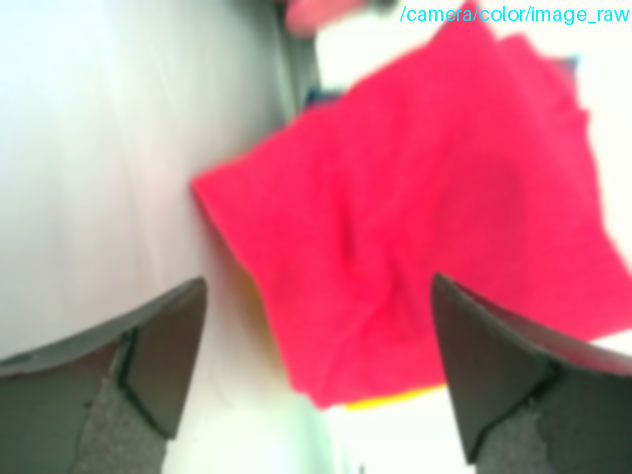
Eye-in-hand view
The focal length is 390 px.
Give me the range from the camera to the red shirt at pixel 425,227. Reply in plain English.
From where the picture was taken, the red shirt at pixel 425,227 is about 252mm away.
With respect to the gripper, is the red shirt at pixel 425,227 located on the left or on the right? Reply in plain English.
Compared with the jaws, the red shirt at pixel 425,227 is off to the right.
